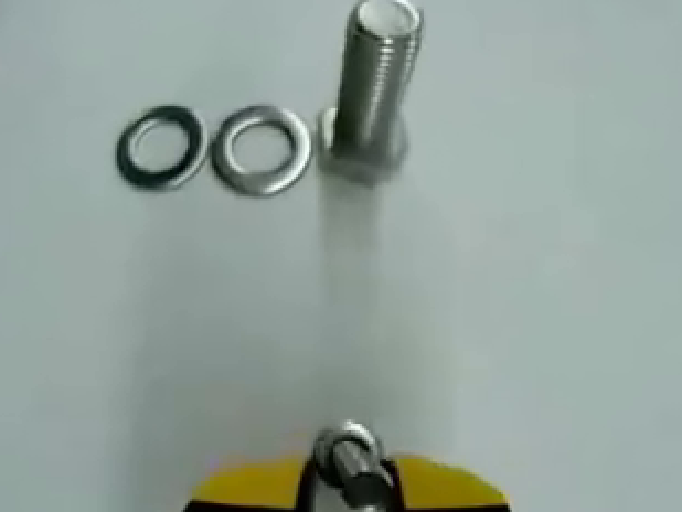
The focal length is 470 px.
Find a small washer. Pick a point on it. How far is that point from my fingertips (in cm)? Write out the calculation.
Where the fingertips would meet: at (346, 471), depth ~ 12.5 cm
Small washer: at (254, 182), depth ~ 15.6 cm
Ahead = object depth - fingertip depth = 15.6 - 12.5 = 3.1 cm
Right of the fingertips ~ -3.0 cm
Down from the fingertips ~ -8.7 cm
Total distance = sqrt(ahead**2 + right**2 + down**2) = sqrt(3.1**2 + (-3.0)**2 + (-8.7)**2) = 9.7 cm
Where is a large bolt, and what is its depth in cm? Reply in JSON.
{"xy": [363, 135], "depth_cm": 14.1}
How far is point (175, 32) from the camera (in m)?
0.177
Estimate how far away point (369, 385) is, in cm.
14.0
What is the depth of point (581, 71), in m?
0.184
